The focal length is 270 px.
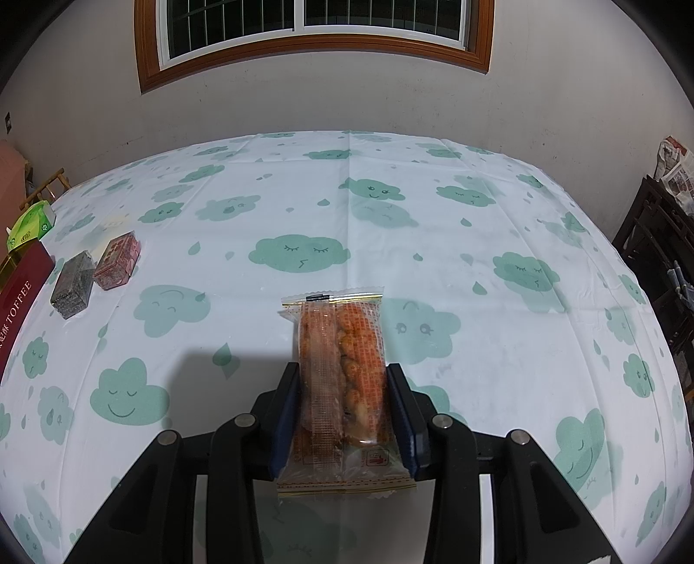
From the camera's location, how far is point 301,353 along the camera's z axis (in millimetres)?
117

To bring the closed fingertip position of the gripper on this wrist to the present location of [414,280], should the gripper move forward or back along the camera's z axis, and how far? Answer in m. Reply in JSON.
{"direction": "forward", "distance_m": 0.041}

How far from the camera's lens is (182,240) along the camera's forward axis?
7.90 inches

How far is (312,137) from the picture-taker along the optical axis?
382mm

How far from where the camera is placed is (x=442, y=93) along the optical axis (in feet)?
2.55

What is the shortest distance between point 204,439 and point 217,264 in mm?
139

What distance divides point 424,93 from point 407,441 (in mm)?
1166

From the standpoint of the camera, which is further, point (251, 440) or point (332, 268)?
point (332, 268)

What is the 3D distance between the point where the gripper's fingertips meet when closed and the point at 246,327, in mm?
62

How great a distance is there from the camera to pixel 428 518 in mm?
82

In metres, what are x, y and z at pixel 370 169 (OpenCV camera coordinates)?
(0.034, -0.153, 0.286)

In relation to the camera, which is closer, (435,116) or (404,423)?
(404,423)

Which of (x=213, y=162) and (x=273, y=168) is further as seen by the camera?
(x=213, y=162)

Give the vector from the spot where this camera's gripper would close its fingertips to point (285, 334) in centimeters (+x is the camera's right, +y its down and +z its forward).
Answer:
(-3.2, -1.8, 1.4)

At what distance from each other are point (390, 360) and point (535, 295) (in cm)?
13.0

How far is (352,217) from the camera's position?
21.7 cm

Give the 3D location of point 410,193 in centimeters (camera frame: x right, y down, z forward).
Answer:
(7.0, -10.9, 25.1)

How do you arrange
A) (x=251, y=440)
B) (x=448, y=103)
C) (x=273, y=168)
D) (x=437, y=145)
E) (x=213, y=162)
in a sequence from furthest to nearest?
1. (x=448, y=103)
2. (x=437, y=145)
3. (x=213, y=162)
4. (x=273, y=168)
5. (x=251, y=440)

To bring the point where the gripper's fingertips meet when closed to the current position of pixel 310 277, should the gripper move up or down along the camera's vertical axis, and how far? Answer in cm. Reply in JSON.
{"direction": "up", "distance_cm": 5.1}

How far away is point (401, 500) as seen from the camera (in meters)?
0.09

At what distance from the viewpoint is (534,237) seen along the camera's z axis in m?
0.21

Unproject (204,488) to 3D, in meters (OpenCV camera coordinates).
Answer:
(-0.064, 0.088, 0.089)

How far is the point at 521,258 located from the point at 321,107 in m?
1.02

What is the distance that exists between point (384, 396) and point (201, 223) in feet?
0.71

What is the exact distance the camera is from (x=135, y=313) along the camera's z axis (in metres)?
0.15

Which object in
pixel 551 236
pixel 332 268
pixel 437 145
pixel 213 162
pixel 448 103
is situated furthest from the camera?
pixel 448 103

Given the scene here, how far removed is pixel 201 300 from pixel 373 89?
1064mm
